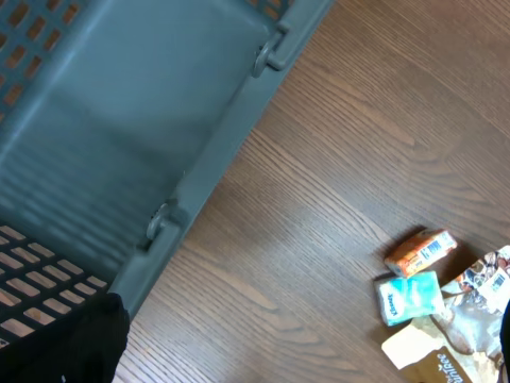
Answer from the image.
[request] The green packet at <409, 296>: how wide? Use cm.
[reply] 4.7 centimeters
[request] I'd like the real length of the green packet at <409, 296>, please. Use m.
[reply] 0.076 meters
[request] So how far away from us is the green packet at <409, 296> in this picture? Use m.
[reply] 0.425 meters
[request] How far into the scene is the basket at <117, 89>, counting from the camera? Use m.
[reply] 0.407 meters
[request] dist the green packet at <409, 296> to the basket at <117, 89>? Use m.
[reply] 0.432 meters
